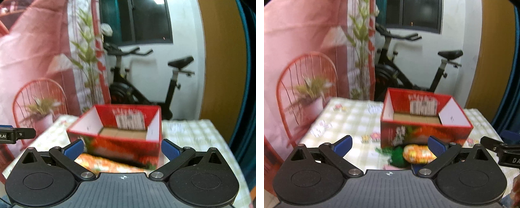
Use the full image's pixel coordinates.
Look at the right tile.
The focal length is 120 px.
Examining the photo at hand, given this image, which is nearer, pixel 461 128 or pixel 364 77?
pixel 461 128

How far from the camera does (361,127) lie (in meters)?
0.486

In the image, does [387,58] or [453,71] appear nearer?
[387,58]

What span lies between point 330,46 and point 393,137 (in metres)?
0.573

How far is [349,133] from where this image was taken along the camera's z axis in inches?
17.90

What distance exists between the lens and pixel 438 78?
1.059m

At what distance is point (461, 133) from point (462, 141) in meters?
0.049

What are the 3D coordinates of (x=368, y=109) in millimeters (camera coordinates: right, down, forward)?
(-110, 4, 611)

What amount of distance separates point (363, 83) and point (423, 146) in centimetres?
83.0

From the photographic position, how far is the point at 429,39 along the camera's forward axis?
1.145 m

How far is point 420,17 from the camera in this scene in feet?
3.681

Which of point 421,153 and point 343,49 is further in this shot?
point 343,49

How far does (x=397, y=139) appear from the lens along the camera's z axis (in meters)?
0.365

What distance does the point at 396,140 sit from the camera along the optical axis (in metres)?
0.369

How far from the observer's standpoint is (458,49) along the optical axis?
107.6cm

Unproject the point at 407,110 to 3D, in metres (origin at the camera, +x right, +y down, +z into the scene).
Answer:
(0.079, 0.008, 0.563)

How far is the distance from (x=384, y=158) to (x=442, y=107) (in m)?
0.362
